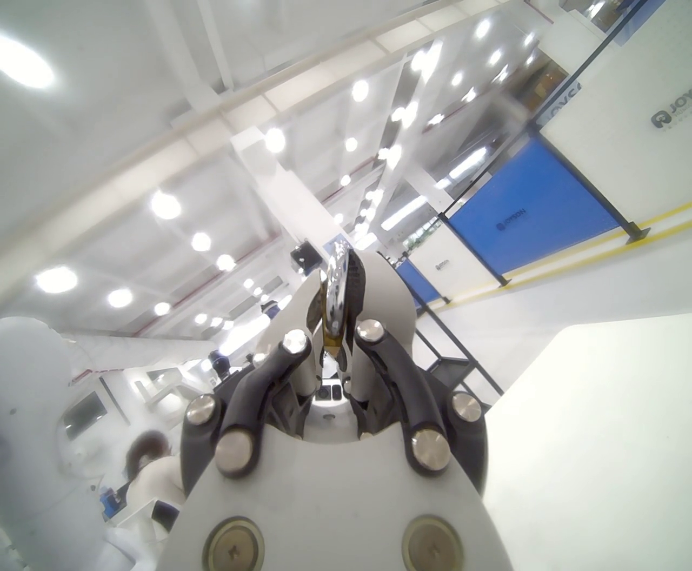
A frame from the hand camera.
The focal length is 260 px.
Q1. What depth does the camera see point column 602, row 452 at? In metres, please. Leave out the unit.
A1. 0.3

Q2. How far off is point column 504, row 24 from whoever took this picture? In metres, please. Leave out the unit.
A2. 3.8

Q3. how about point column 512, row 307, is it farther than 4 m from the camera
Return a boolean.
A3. False

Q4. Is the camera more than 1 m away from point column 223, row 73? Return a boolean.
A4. True

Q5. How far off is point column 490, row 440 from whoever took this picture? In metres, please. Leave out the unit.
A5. 0.4

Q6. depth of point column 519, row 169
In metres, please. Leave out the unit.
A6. 2.1

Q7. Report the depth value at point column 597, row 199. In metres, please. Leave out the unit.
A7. 1.8

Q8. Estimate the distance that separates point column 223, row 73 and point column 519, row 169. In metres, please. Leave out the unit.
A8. 3.0

